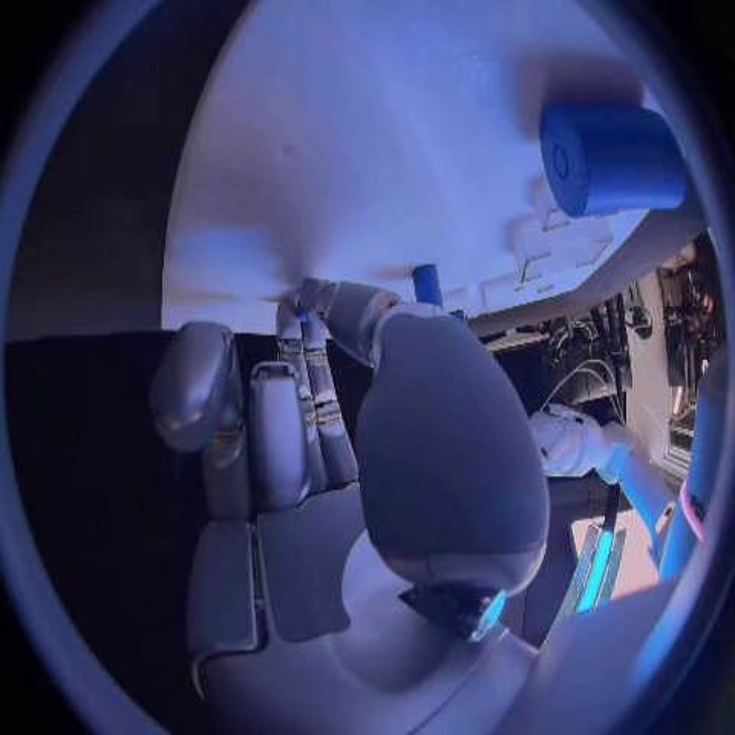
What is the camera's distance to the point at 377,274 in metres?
0.133

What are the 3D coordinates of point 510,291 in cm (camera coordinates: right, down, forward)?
(16.5, -6.7, 19.2)

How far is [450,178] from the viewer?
0.215 ft

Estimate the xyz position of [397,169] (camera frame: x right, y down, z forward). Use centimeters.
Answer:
(1.2, -5.5, 5.9)

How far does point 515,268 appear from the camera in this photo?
0.151 metres

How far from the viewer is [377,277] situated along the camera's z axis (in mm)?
136

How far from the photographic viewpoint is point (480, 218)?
0.089 metres

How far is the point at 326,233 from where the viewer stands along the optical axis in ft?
0.283

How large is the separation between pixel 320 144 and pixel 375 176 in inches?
0.89

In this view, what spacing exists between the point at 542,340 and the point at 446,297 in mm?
1621

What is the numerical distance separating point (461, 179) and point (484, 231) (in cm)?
4.8

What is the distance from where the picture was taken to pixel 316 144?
0.150 feet

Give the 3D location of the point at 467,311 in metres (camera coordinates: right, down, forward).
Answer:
(0.141, -0.059, 0.254)

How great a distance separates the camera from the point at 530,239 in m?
0.094

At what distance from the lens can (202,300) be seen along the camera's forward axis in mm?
111
